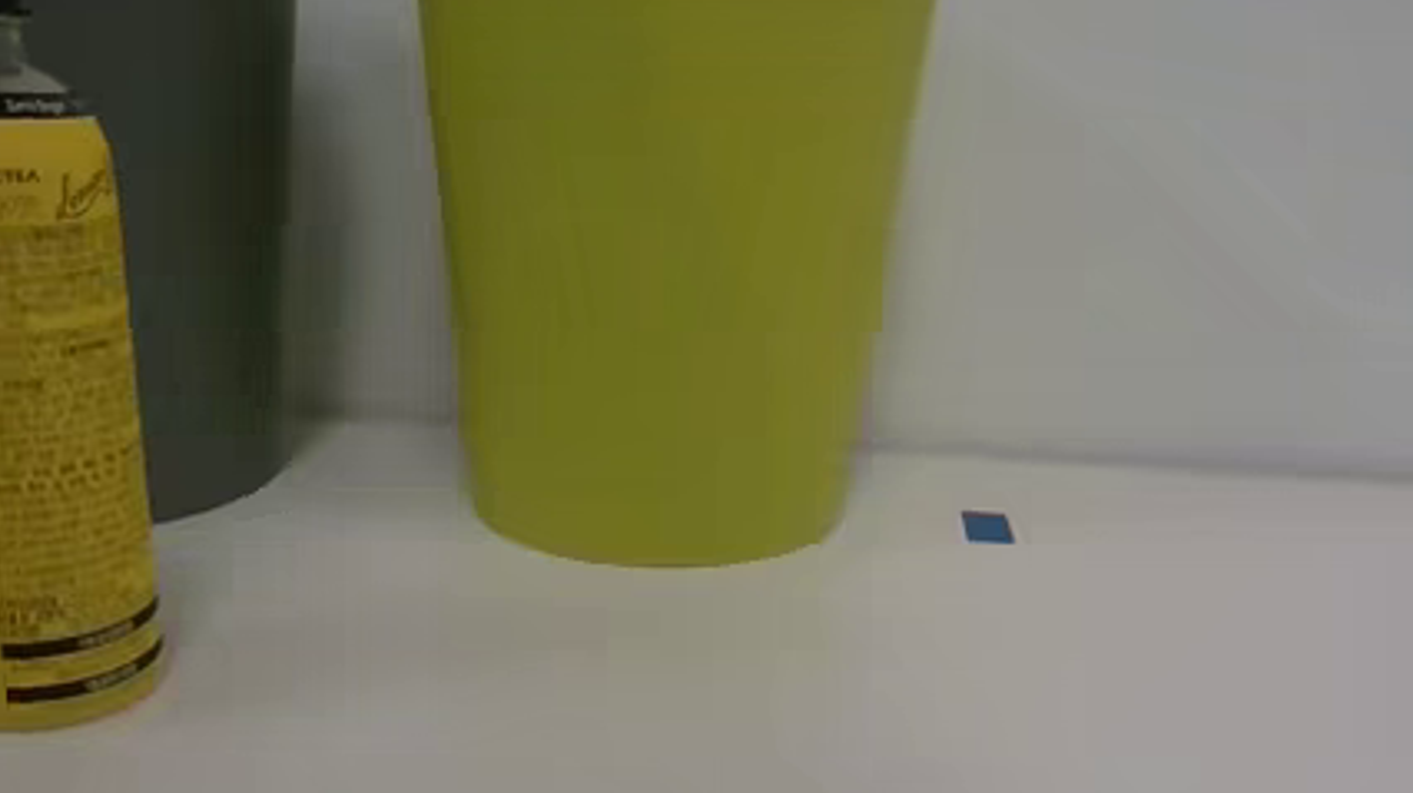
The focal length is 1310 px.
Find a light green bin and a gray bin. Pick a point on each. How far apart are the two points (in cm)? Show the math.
Light green bin: at (668, 194), depth: about 43.4 cm
Gray bin: at (187, 48), depth: about 45.7 cm
Offset in the image plane: about 17.9 cm
Depth offset = 45.7 - 43.4 = 2.3 cm
Total distance = sqrt(offset in the image plane^2 + depth offset^2) = sqrt(17.9^2 + 2.3^2) = 18.0 cm
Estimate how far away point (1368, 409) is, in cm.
61.0
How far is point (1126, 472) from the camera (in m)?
0.62
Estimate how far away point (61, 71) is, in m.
0.43
